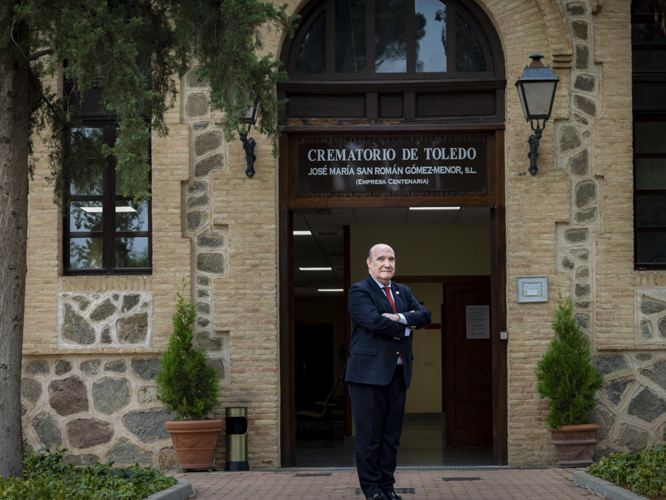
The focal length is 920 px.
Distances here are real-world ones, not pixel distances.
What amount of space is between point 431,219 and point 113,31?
8.31 meters

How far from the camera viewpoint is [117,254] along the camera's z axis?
10.9 metres

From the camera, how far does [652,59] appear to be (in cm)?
1093

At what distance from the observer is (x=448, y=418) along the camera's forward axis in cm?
1346

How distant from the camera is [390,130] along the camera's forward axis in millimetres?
10775

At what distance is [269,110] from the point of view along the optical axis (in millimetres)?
7897

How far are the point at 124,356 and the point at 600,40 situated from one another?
654 centimetres

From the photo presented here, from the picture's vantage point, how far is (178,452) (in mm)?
10036

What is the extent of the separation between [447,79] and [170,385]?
472cm

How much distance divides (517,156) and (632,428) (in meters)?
3.32

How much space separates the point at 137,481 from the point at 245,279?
315cm

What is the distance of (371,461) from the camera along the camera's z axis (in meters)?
7.07

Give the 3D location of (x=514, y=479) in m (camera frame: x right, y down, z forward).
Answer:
(1.79, 2.27, 9.08)

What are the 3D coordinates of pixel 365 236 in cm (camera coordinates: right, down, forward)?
(56, -23, 1560)

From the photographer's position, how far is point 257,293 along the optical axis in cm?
1050

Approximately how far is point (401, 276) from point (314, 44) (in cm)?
523

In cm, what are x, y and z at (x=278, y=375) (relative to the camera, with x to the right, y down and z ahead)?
(-62, 142, 1049)

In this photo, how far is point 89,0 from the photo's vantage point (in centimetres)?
681
